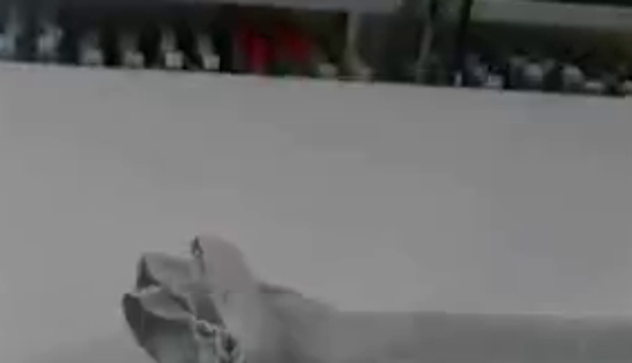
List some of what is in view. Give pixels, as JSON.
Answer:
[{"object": "pinched cloth", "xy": [207, 312]}]

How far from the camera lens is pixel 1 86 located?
48.6 cm

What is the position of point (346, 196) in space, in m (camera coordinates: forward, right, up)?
(0.421, 0.015, -0.008)

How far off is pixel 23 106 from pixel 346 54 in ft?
3.586

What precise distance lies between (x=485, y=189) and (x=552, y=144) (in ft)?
0.372

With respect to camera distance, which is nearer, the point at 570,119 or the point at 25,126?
the point at 25,126

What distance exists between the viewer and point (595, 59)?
1714 millimetres

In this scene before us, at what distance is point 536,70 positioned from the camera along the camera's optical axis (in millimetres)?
1515

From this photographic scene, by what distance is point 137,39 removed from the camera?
1418mm

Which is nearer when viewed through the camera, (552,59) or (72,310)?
(72,310)

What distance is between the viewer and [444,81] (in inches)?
53.25

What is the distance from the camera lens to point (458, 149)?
20.24 inches

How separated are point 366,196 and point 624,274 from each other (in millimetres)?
134

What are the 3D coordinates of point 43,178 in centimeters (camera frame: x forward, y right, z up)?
(37.9, -14.5, 0.2)

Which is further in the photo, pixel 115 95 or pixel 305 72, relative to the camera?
pixel 305 72

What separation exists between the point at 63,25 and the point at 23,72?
0.968 m

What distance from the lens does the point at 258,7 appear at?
1.506 meters

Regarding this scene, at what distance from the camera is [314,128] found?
1.661 ft
